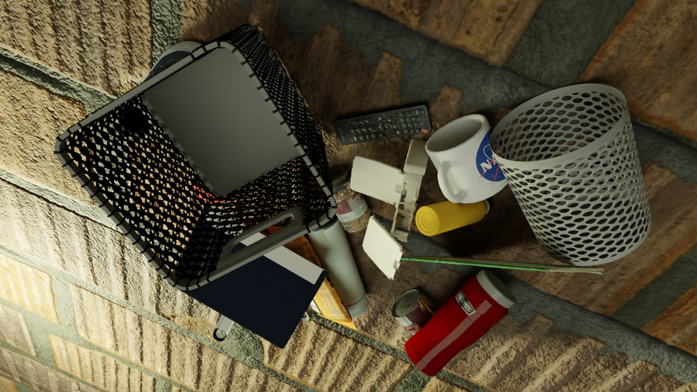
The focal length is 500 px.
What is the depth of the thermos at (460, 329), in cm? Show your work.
Opposite edges: (415, 366), (502, 282)
Physical span across the line of sight ≈ 21.3 cm
Span in pixels = √((502 - 415)² + (366 - 282)²) = 121 px
Distance from the camera = focal length × physical span / span in pixels = 500 × 21.3 / 121 = 88.0 cm
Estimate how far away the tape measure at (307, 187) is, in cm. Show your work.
Opposite edges: (304, 167), (316, 203)
Physical span across the line of sight ≈ 6.4 cm
Span in pixels = √((316 - 304)² + (203 - 167)²) = 38 px
Distance from the camera = focal length × physical span / span in pixels = 500 × 6.4 / 38 = 84.2 cm
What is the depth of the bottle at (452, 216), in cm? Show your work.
Opposite edges: (415, 223), (490, 204)
Physical span across the line of sight ≈ 11.5 cm
Span in pixels = √((490 - 415)² + (223 - 204)²) = 77 px
Distance from the camera = focal length × physical span / span in pixels = 500 × 11.5 / 77 = 74.7 cm
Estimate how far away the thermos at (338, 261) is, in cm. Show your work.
Opposite edges: (322, 226), (365, 311)
Physical span across the line of sight ≈ 18.1 cm
Span in pixels = √((365 - 322)² + (311 - 226)²) = 95 px
Distance from the camera = focal length × physical span / span in pixels = 500 × 18.1 / 95 = 95.3 cm
